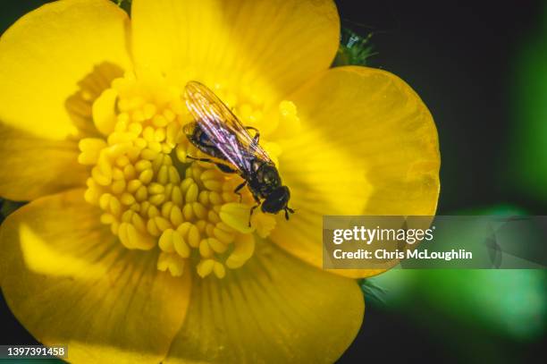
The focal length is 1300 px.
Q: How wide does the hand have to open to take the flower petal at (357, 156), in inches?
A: 0.4 inches
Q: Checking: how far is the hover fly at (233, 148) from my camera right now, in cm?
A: 6.7 centimeters
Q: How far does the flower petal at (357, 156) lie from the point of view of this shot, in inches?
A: 2.7 inches
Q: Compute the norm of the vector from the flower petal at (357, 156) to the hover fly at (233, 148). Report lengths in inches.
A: 0.3 inches
